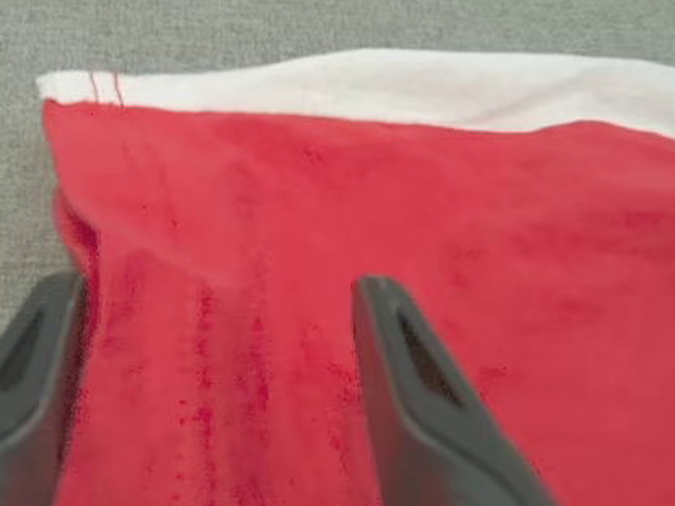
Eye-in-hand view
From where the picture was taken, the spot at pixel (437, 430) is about 0.084m away.
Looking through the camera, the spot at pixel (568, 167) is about 0.177m away.
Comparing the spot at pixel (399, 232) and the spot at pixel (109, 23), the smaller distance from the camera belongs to the spot at pixel (399, 232).
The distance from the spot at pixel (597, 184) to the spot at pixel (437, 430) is 0.102m.
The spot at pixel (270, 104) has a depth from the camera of 0.171m.
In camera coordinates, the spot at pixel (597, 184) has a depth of 0.172m.
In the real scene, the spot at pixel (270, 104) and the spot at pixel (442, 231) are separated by 0.045m, point to point.
